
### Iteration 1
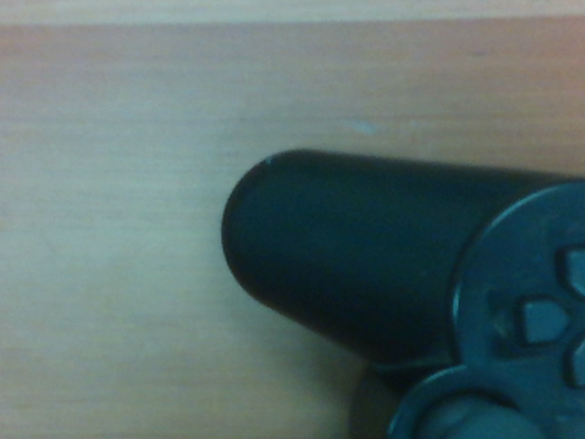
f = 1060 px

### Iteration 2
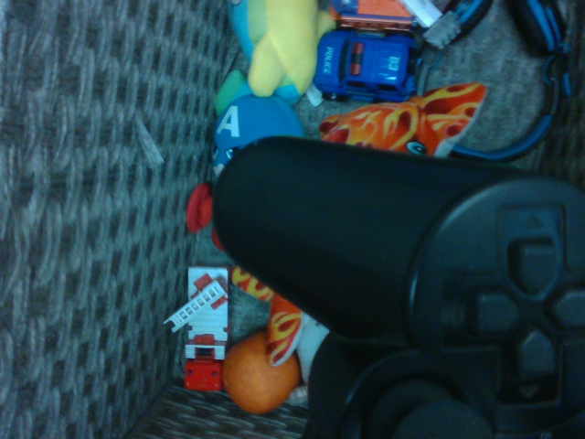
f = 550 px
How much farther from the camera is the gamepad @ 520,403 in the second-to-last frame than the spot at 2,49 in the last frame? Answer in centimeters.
3.6 centimetres.

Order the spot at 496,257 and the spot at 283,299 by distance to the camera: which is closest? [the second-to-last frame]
The spot at 496,257.

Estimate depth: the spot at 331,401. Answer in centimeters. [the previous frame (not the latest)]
21.9 centimetres.

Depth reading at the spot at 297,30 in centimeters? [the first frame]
22.1 centimetres.

